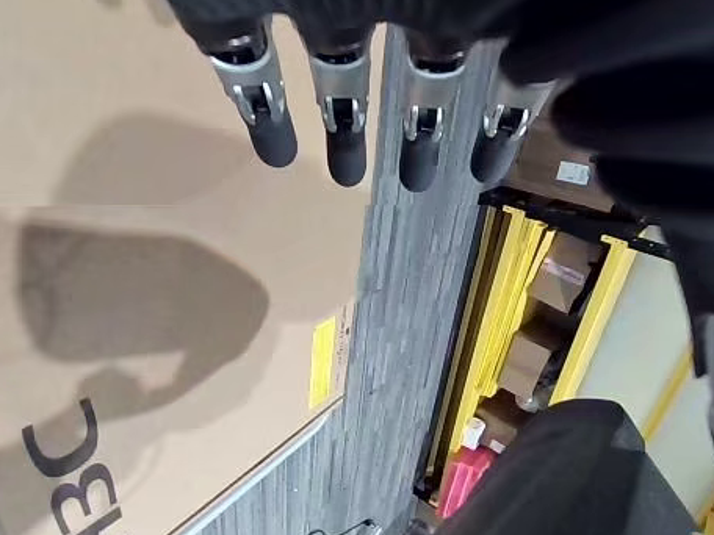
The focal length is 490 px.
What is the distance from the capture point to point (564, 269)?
63.37 inches

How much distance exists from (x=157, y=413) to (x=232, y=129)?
0.223 metres

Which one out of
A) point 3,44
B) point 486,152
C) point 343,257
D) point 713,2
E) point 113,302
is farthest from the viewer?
point 343,257

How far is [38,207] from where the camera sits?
0.877 feet

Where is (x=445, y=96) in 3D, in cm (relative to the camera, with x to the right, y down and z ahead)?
(2.5, -4.9, 14.1)

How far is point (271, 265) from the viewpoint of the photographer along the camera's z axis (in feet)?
1.409

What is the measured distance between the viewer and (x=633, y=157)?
0.076 m

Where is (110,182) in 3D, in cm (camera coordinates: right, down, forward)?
(-14.4, -4.9, 29.5)

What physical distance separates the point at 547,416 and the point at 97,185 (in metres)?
0.272

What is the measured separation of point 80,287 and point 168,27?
0.528 feet

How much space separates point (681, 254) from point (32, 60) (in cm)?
28.7

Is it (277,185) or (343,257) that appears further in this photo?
(343,257)

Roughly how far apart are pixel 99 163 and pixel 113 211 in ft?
0.095

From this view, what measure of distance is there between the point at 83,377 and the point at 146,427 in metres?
0.075

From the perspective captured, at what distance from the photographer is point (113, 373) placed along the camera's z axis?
0.331 m

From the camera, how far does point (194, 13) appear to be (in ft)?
0.244

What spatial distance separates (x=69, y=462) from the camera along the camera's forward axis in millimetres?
323

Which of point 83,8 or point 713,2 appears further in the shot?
point 83,8

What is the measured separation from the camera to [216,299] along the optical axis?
15.27 inches

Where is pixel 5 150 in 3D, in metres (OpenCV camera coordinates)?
(-0.172, -0.056, 0.250)

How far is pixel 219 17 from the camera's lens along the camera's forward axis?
0.241 ft

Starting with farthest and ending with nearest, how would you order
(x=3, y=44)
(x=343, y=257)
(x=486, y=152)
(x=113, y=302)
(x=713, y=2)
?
(x=343, y=257), (x=113, y=302), (x=3, y=44), (x=486, y=152), (x=713, y=2)

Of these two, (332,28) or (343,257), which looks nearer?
(332,28)
